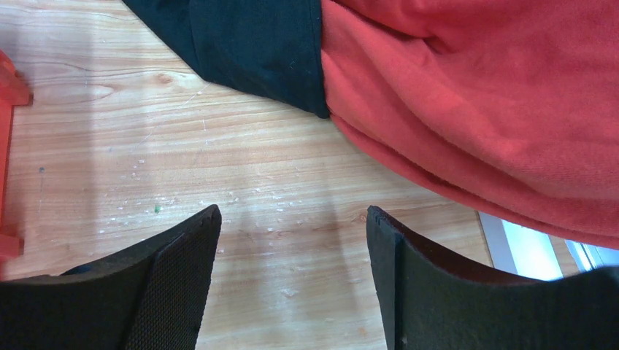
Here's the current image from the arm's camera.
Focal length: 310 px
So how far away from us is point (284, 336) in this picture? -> 166 millimetres
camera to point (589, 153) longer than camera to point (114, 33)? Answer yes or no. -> no
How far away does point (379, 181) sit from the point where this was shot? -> 209 millimetres
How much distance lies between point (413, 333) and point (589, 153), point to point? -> 71 millimetres
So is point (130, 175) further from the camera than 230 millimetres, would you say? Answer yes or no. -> no
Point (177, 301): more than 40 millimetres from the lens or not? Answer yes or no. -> yes
